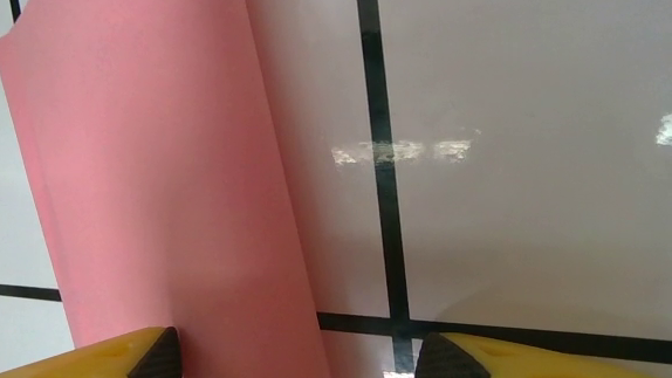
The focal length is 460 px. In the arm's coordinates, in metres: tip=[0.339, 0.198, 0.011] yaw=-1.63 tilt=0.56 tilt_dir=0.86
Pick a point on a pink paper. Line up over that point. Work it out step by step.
Pink paper: pixel (157, 185)
Where the gripper would land: (307, 348)
Gap right in the picture ≈ -0.028 m
Gap up in the picture ≈ 0.033 m
Picture right, in the arm's axes = (cos(yaw), sin(yaw)) = (cos(-1.63), sin(-1.63)) = (-0.059, -0.998)
Picture up, in the arm's axes = (-sin(yaw), cos(yaw)) = (0.998, -0.059)
Move = gap right × picture right + gap up × picture up = -0.028 × (-0.059, -0.998) + 0.033 × (0.998, -0.059) = (0.035, 0.026) m
Target = tip + move = (0.339, 0.198) + (0.035, 0.026) = (0.374, 0.224) m
Distance to move = √(0.035² + 0.026²) = 0.044 m
Lined up before moving (within 0.02 m)? 0.044 ≥ 0.02, so no
